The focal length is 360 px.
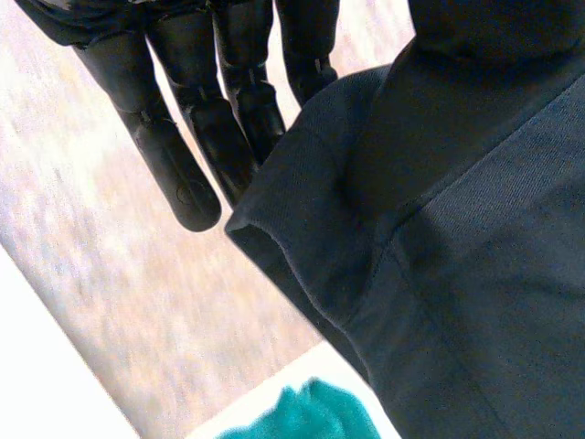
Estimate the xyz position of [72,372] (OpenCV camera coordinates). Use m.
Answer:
(-0.331, 0.225, 0.532)

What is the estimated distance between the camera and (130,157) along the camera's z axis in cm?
57.2

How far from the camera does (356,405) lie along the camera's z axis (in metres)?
0.417

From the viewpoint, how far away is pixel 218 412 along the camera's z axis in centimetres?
60.1

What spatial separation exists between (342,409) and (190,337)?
28.8cm

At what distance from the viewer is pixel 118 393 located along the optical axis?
0.575 meters

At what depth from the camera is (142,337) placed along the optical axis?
58.0 cm

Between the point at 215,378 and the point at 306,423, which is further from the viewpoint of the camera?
the point at 215,378

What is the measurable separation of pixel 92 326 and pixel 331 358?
15.08 inches

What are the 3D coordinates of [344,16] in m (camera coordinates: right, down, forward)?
(0.089, -0.360, 0.623)

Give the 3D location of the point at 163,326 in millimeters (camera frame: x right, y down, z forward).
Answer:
(-213, 171, 585)

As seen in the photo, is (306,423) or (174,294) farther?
(174,294)

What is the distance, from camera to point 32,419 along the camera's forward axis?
0.457m

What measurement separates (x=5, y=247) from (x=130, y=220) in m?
0.187

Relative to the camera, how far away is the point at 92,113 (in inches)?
22.12

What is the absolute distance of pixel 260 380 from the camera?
61.1 cm

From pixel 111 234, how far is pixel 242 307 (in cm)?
24.1

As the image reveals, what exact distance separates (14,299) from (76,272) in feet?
0.281

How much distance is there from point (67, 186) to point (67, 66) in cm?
18.7

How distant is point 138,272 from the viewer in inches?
22.71

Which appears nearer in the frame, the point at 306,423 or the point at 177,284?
the point at 306,423
